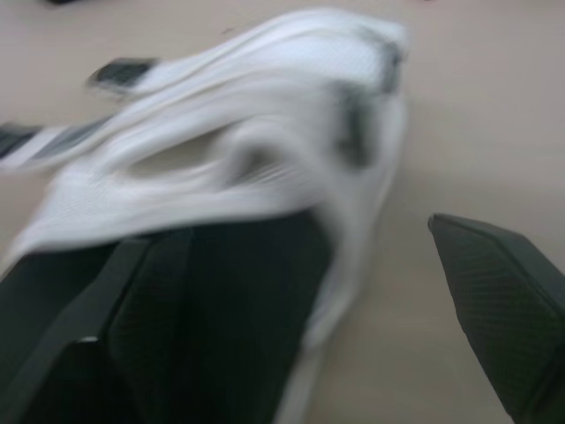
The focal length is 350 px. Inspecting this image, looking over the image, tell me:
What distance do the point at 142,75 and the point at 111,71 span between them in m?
0.027

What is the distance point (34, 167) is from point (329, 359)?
14.3cm

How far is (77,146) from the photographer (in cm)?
14.6

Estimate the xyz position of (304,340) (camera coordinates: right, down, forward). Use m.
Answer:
(0.005, 0.034, 0.092)

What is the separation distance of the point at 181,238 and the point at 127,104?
0.117 m

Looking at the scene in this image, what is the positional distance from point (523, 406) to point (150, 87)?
18.8 centimetres

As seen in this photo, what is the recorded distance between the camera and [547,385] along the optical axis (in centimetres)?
5.9

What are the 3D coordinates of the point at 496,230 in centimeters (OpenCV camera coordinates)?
(4.7, 0.4, 7.7)

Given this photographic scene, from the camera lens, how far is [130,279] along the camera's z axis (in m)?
0.066

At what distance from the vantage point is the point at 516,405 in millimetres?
65

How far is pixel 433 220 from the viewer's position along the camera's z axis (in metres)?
0.096

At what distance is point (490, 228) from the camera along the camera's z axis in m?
0.078

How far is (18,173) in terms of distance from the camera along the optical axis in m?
0.146

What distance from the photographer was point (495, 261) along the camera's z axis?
2.78 inches

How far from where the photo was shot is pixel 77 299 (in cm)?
6.3

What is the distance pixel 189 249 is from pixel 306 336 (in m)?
0.039

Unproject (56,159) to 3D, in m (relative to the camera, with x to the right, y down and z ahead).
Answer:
(-0.096, -0.022, 0.146)
